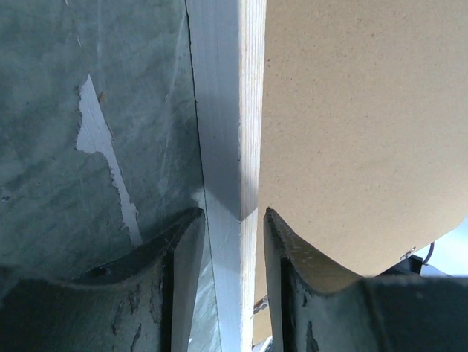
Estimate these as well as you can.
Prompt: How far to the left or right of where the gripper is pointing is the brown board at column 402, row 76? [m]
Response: 0.094m right

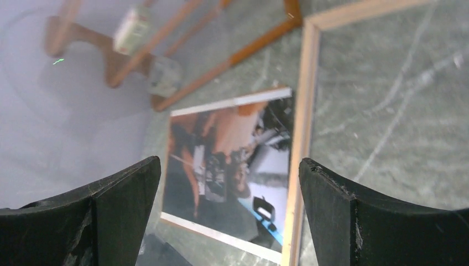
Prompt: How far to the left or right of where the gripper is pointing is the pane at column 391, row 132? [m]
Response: 0.207m right

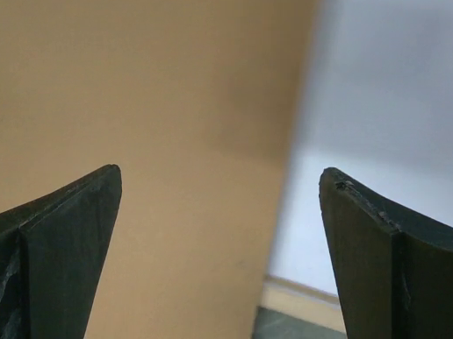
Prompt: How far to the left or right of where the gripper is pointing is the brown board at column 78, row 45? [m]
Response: 0.107m left

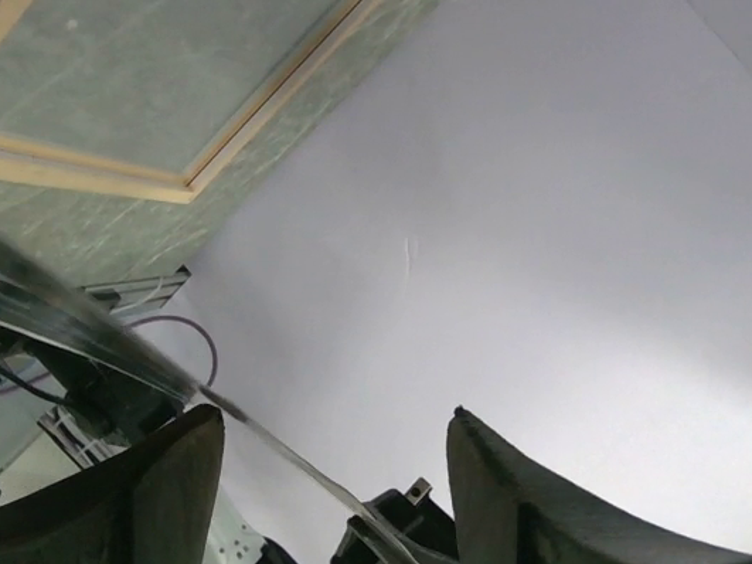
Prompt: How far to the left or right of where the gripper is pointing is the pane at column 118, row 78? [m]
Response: 0.144m left

